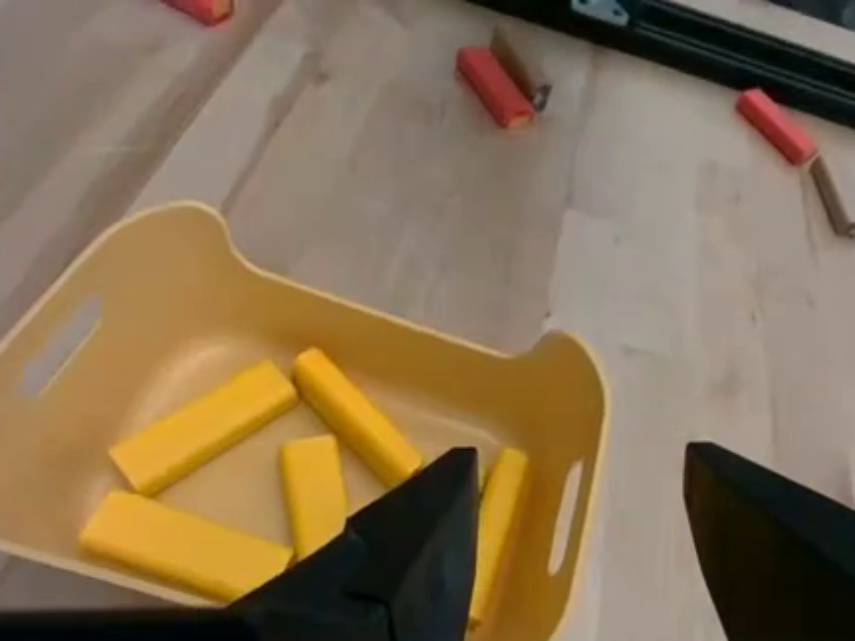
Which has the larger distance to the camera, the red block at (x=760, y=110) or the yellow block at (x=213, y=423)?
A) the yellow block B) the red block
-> B
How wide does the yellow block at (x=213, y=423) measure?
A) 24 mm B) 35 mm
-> A
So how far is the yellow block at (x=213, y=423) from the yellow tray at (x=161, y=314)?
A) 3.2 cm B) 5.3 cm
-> B
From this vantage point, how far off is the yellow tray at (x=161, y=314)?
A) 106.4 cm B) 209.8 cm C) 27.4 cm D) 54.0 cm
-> C
